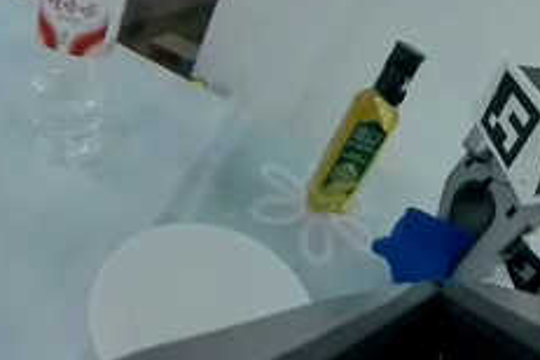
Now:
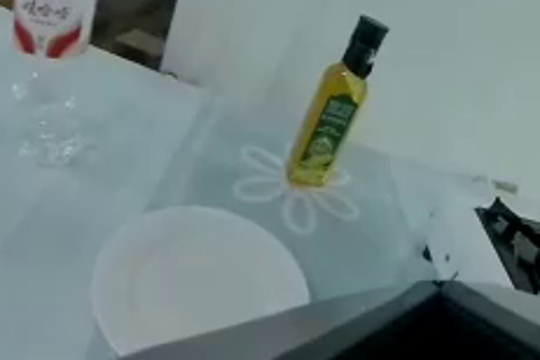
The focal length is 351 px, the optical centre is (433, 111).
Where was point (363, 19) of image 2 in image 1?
[399, 45]
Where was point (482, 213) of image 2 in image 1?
[508, 259]
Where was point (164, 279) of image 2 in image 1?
[167, 299]
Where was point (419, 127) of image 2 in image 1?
[444, 156]
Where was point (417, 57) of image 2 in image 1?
[452, 83]
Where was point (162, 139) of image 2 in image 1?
[182, 148]
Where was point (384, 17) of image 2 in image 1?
[421, 45]
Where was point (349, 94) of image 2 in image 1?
[379, 121]
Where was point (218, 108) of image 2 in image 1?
[243, 122]
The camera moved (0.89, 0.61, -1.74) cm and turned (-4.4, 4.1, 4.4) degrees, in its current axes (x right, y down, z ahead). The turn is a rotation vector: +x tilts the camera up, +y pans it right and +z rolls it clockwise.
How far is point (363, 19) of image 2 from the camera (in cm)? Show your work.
Match in image 1: (399, 45)
Lens distortion: small
Without the rotation = (399, 45) rotated by (4.4, -4.1, -4.4) degrees = (366, 20)
Parallax in x = 366 - 363 = 3 px, too small to triangulate
Estimated depth ~ 34.9 cm
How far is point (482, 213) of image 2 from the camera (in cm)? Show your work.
Match in image 1: (508, 259)
Lens distortion: too large to triangulate
Estimated depth ~ 37.1 cm
